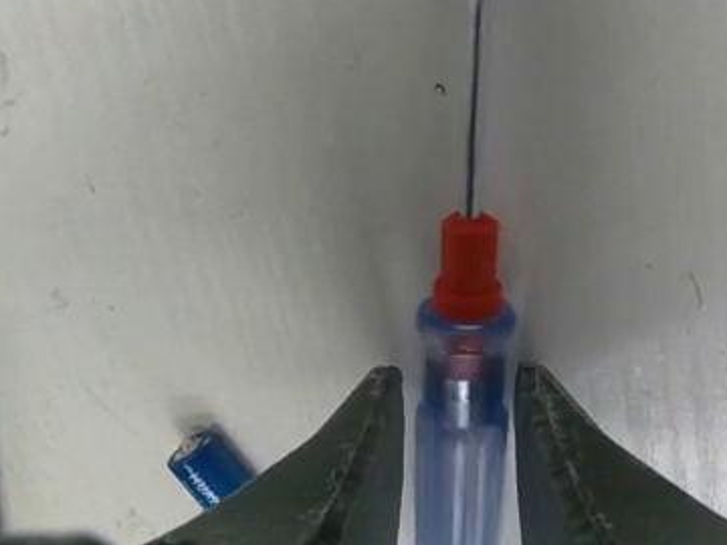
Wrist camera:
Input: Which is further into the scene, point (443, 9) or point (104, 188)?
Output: point (104, 188)
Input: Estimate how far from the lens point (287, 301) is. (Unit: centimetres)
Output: Depth: 15.6 cm.
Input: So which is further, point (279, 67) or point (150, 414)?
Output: That's point (150, 414).
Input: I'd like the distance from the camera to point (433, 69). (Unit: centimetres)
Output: Point (433, 69) sits about 12.9 cm away.
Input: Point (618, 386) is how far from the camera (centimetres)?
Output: It's about 14.4 cm away.
